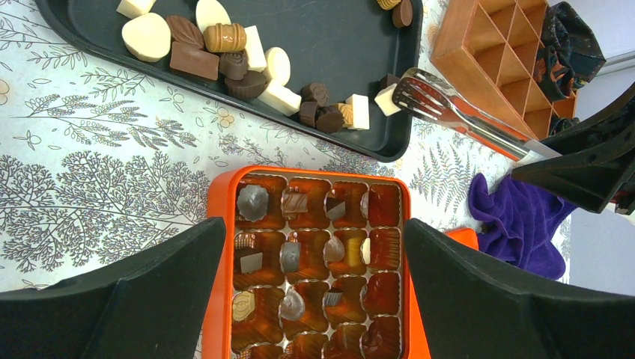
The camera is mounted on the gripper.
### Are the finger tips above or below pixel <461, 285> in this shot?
above

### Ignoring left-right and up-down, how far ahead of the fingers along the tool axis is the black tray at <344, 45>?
10.5 in

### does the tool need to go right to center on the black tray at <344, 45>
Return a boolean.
true

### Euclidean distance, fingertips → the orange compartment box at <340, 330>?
7.1 in

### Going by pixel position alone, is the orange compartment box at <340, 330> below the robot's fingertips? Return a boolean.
true

